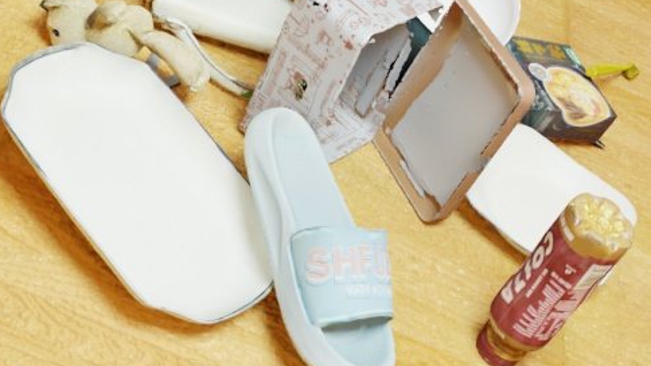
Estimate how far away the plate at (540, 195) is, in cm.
118.1
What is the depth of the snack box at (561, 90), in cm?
131.9
